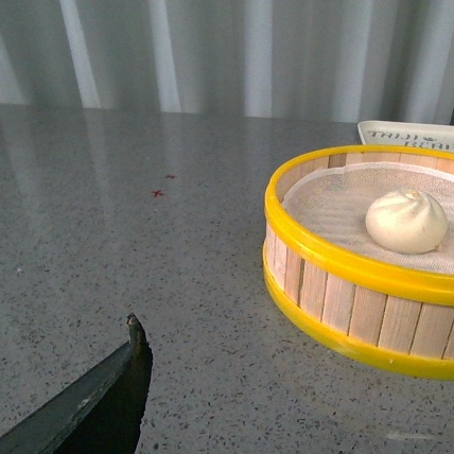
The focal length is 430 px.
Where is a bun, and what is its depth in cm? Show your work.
Location: (406, 221)
Endpoints: (365, 221), (447, 221)
Span in pixels = 447 - 365 = 82 px
Physical span ~ 5.6 cm
Depth = focal length * physical span / span in pixels = 430 * 5.6 / 82 = 29.4 cm
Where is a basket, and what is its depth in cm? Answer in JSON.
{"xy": [423, 318], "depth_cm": 21.6}
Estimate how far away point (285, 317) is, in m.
0.277
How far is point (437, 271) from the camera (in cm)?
28.1
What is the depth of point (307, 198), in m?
0.350
